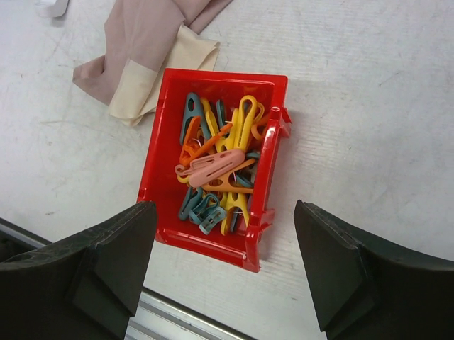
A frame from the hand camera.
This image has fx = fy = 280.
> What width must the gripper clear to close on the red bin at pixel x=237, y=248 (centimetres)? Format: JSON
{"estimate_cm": 11.9}
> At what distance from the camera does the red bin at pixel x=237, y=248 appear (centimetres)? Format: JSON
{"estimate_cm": 26.9}
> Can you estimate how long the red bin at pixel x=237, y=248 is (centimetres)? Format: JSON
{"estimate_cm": 17.7}
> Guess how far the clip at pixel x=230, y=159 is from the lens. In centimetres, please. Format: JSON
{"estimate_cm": 26.4}
